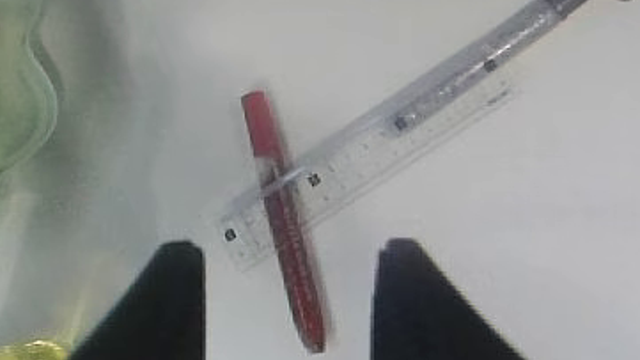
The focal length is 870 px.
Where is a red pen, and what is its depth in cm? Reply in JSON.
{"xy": [286, 217], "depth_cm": 42.7}
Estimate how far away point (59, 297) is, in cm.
46.2
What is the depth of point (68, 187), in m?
0.473
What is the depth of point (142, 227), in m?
0.456
